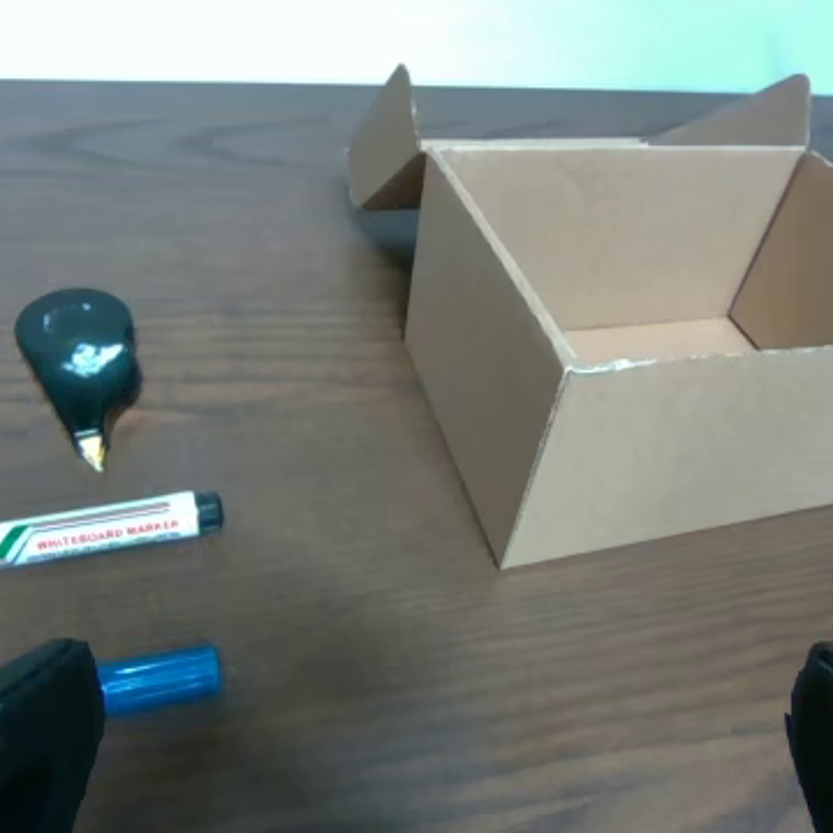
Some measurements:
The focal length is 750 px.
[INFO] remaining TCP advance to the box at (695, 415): 15 centimetres.
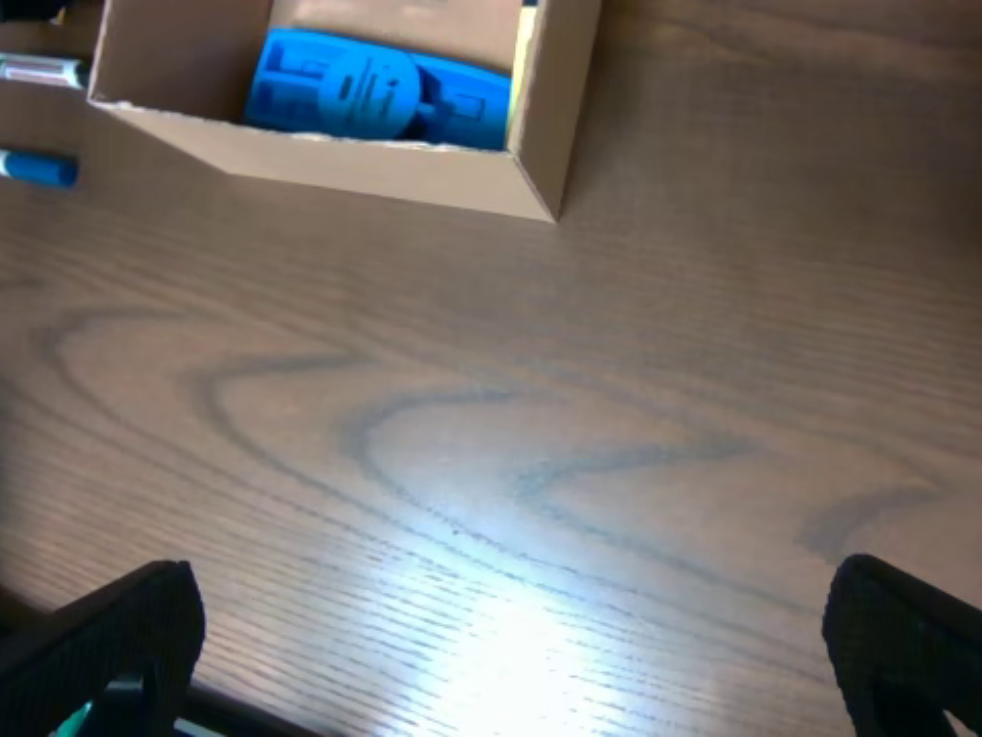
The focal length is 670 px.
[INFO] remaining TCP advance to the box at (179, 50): 28 centimetres.
